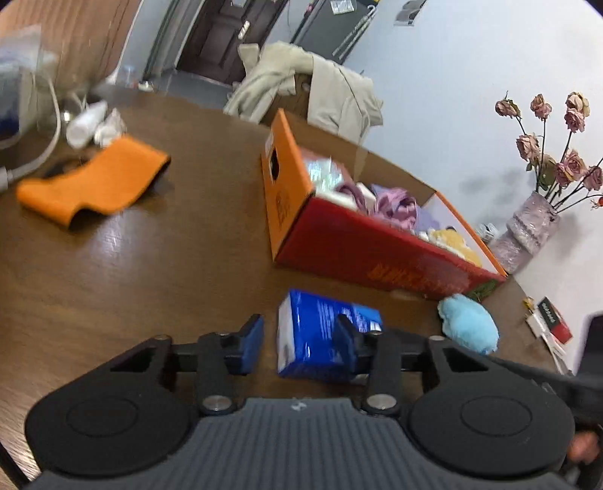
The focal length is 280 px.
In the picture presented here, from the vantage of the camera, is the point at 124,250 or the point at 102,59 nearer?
the point at 124,250

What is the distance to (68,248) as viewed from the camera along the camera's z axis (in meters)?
0.137

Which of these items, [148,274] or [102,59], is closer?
[148,274]

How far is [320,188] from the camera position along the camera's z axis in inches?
10.18

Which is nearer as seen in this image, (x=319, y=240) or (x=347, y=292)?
(x=319, y=240)

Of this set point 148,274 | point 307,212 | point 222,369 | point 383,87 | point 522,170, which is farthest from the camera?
point 383,87

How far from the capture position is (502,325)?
14.77 inches

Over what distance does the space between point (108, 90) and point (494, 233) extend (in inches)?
39.84

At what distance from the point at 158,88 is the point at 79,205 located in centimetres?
336.7

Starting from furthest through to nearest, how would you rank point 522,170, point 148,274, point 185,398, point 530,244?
point 522,170 > point 530,244 > point 148,274 > point 185,398

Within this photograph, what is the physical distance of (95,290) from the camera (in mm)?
132

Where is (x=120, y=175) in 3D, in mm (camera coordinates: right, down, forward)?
(-147, -62, 190)

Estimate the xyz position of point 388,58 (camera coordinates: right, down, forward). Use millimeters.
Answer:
(647, -1421, 1648)

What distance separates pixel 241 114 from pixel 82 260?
0.884 meters

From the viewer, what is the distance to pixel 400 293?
28.5cm

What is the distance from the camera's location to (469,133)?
0.959 meters

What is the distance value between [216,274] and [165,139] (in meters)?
0.209

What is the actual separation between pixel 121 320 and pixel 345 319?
12.2 centimetres

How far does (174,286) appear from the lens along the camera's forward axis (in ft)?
0.542

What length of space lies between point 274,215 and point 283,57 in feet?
2.826

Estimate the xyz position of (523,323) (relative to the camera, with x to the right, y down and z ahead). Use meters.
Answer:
(0.482, 0.155, 0.451)

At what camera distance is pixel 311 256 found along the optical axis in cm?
22.1

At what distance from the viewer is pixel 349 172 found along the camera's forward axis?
16.55 inches
